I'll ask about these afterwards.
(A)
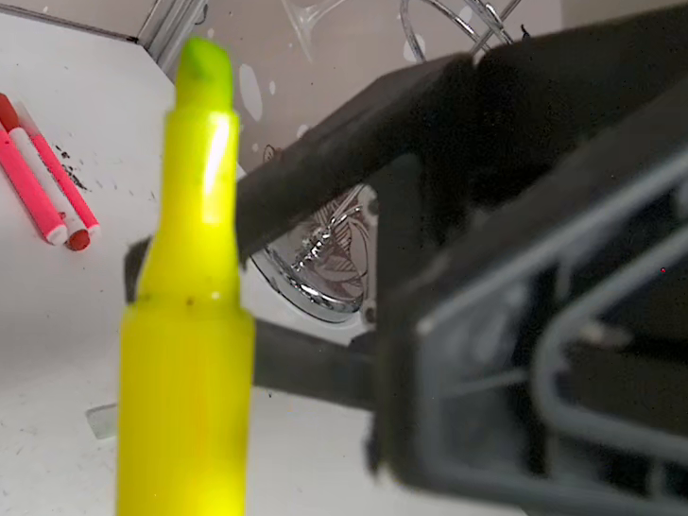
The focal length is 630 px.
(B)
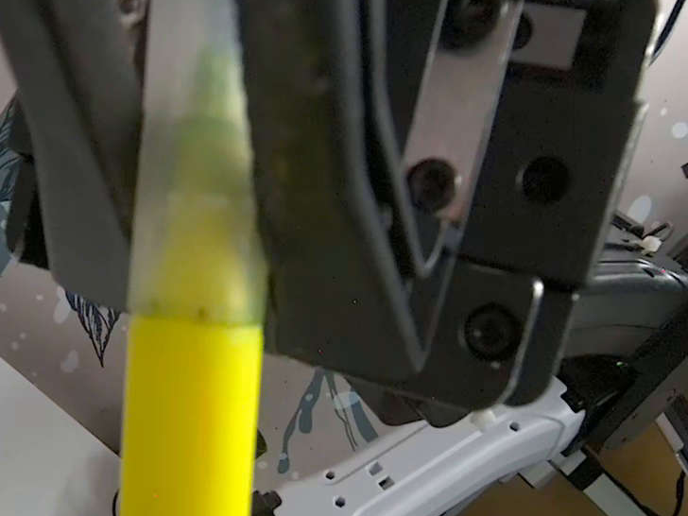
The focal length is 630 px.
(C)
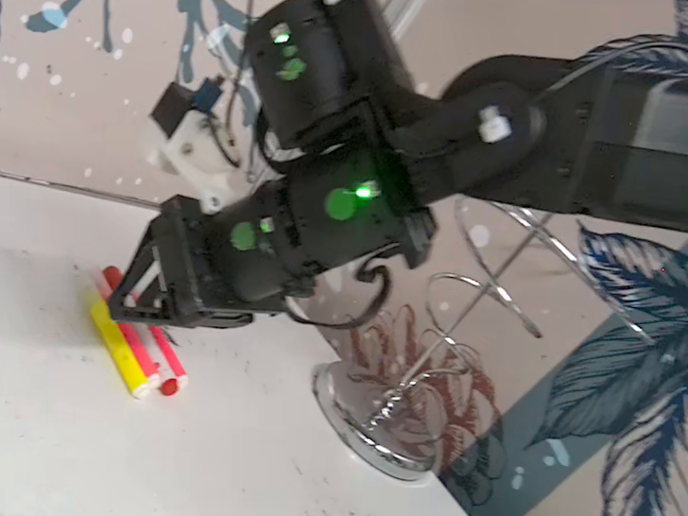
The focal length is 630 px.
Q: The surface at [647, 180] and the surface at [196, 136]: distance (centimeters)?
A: 23.3
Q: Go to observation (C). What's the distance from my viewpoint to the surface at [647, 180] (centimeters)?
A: 30.8
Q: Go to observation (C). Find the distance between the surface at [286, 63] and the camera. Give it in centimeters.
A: 34.3
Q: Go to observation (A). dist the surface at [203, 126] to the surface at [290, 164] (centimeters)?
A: 3.8
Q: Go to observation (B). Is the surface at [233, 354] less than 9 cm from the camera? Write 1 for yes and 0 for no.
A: 1
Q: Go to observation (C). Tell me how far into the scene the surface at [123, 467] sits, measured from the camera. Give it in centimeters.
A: 41.4
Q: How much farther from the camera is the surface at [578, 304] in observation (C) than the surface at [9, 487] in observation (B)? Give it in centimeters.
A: 32.0
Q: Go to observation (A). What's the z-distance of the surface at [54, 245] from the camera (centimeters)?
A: 41.2
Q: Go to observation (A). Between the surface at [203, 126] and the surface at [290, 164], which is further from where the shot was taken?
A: surface at [290, 164]
